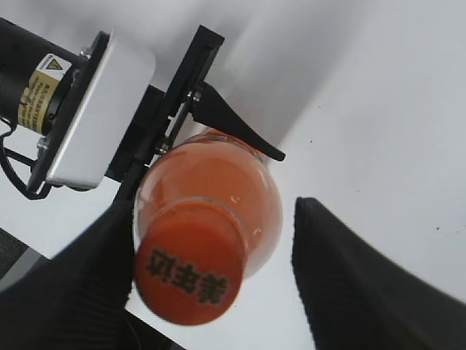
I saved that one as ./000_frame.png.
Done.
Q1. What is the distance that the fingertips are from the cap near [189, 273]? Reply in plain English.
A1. Looks like 2.2 cm.

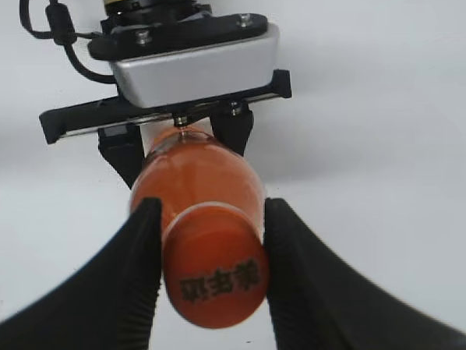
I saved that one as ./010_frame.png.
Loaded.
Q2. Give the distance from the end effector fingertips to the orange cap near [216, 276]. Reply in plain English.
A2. Estimated at 2.0 cm.

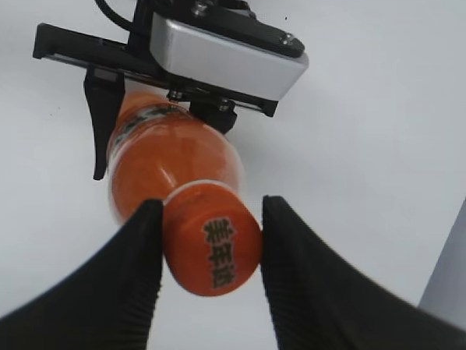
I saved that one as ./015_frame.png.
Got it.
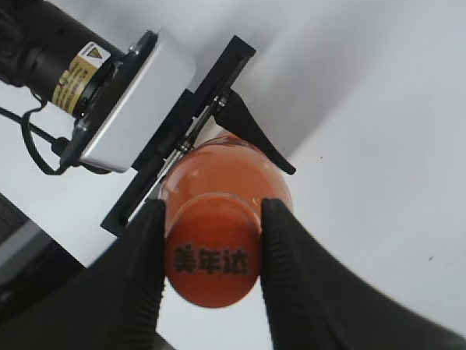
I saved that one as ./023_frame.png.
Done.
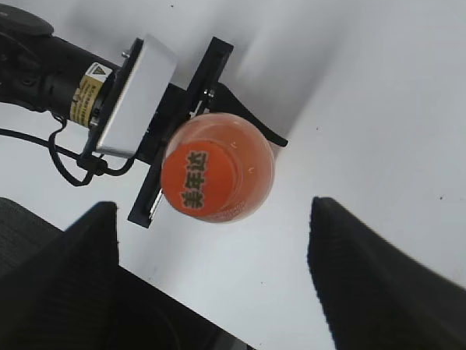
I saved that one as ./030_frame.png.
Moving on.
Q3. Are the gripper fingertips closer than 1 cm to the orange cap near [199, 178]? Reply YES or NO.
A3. NO

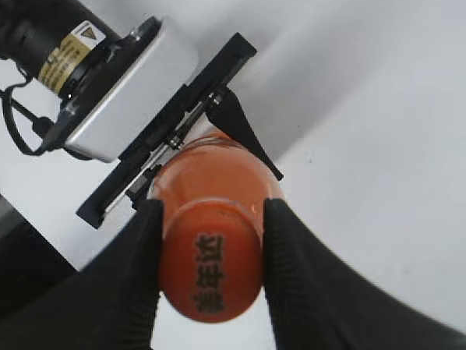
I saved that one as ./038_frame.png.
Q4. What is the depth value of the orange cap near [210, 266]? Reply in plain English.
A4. I'd estimate 10.4 cm.

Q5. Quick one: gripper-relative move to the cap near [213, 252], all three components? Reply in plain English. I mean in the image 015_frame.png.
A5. Estimate: 0.1 cm left, 0.0 cm down and 1.0 cm back.

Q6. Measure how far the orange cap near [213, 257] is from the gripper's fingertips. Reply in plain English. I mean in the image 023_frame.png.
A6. Close to 1.2 cm.

